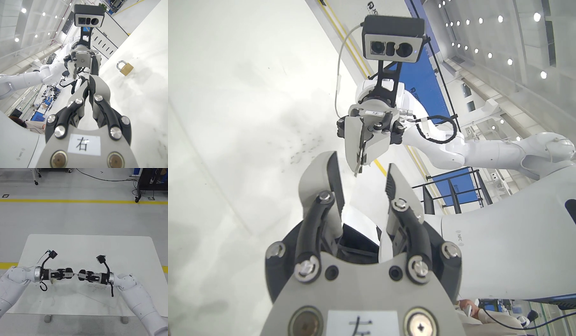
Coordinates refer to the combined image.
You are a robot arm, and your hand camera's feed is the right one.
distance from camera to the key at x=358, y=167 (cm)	15
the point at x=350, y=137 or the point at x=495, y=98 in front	point at x=350, y=137
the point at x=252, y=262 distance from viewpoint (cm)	18
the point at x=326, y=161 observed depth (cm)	11
